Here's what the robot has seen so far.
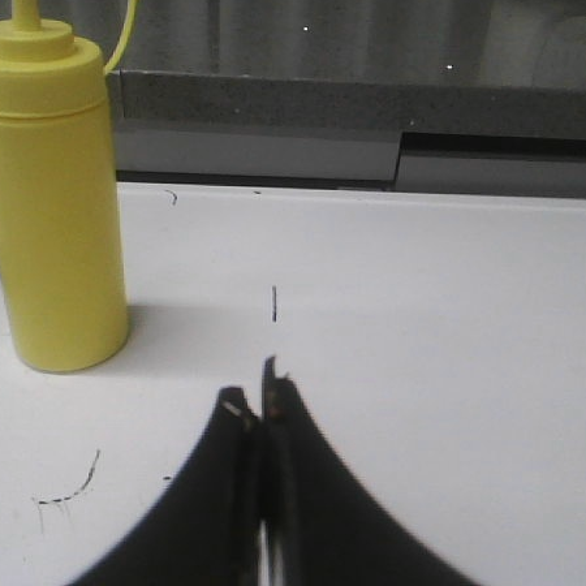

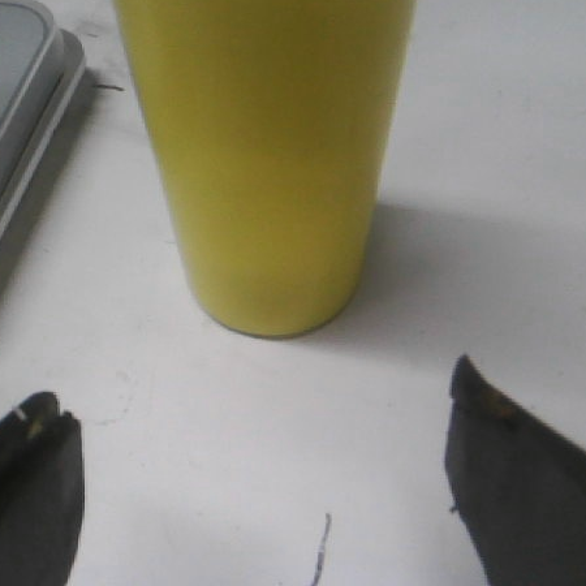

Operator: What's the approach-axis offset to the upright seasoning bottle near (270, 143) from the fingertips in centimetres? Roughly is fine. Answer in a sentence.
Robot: That'd be 4 cm.
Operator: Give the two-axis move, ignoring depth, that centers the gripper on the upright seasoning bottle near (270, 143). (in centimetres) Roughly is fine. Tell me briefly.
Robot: 0 cm right and 5 cm up in the gripper's frame.
